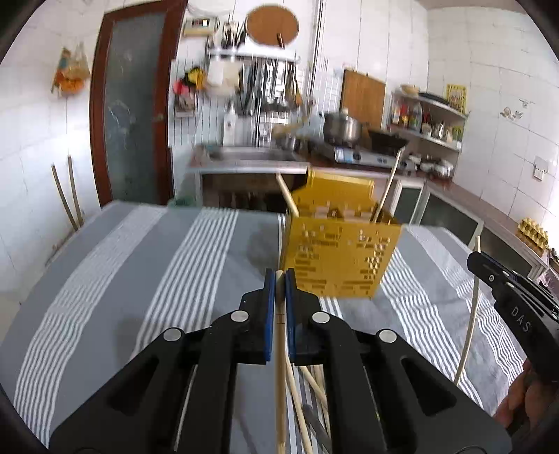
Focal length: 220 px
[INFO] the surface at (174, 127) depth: 1.2 m
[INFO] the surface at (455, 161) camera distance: 1.4 m
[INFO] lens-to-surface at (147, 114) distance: 1.1 m
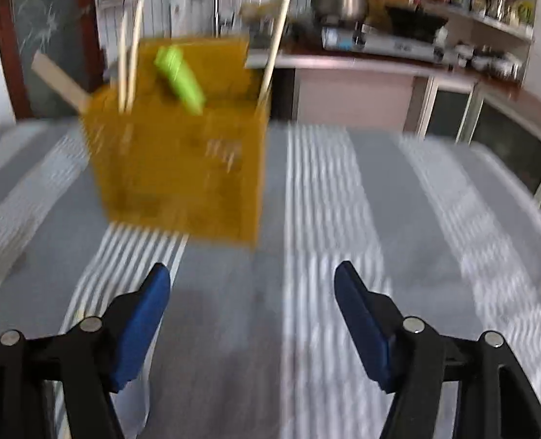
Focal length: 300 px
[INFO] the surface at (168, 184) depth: 0.2 m
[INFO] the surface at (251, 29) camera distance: 1.2 m
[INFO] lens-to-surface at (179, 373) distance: 0.2 m
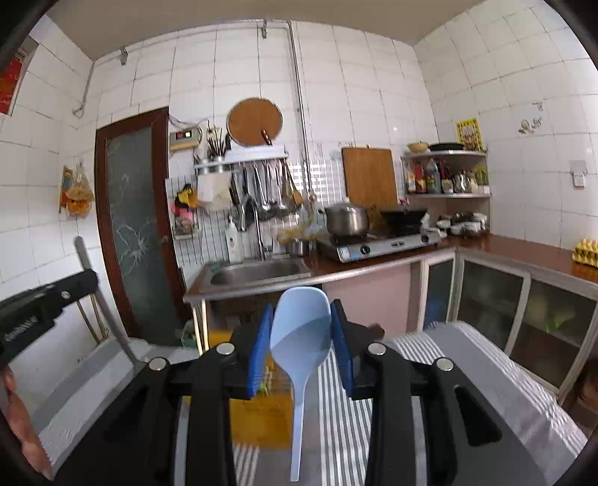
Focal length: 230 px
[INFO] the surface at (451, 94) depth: 1.4 m
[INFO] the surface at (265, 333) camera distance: 0.1 m
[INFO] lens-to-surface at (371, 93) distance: 1.5 m
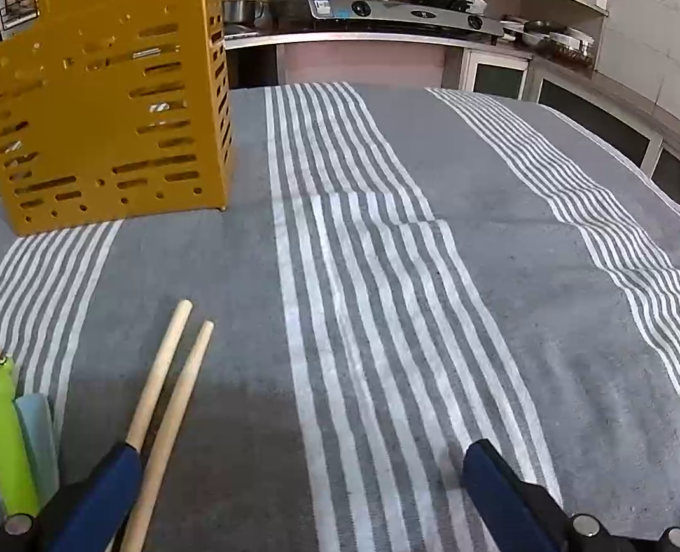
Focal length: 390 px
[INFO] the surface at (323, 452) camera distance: 0.1 m
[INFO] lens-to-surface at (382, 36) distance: 0.9 m
